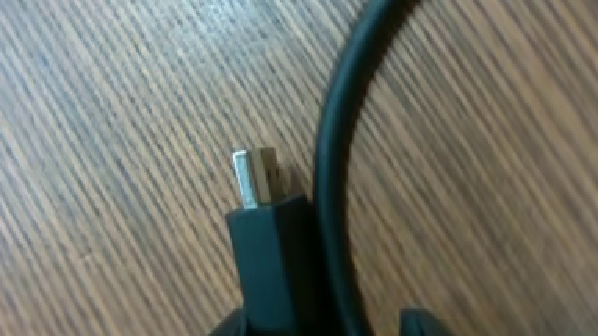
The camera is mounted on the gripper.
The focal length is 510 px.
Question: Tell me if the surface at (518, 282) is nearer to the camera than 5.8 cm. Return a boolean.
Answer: false

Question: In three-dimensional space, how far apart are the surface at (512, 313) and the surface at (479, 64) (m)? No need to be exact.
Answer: 0.05 m

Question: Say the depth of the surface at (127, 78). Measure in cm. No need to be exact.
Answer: 11 cm

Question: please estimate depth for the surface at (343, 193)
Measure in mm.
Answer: 100 mm

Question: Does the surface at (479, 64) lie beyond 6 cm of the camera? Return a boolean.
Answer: true

